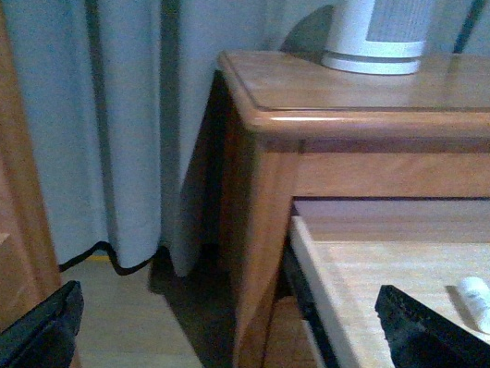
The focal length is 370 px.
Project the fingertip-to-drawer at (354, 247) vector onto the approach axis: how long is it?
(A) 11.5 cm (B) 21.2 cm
(B) 21.2 cm
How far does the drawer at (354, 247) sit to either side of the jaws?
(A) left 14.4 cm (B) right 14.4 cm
(B) right 14.4 cm
